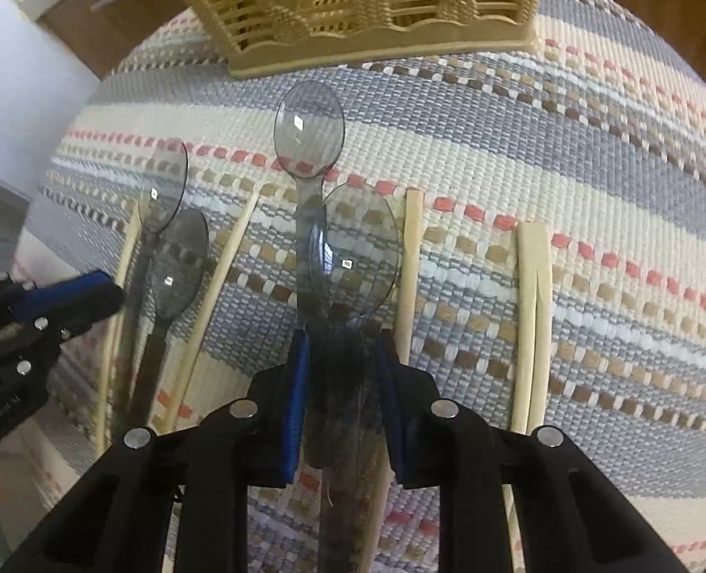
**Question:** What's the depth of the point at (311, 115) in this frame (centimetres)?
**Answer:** That's 16.2 centimetres.

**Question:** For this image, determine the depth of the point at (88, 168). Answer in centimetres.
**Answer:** It's roughly 19.7 centimetres from the lens.

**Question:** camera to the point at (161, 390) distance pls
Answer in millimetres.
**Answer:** Somewhere near 148 millimetres.

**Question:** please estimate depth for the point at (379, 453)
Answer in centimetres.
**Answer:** Depth: 12.5 centimetres.

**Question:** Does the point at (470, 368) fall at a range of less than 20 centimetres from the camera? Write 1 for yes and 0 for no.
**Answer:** 1

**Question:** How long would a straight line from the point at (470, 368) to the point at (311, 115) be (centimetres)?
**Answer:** Straight line: 14.0 centimetres.

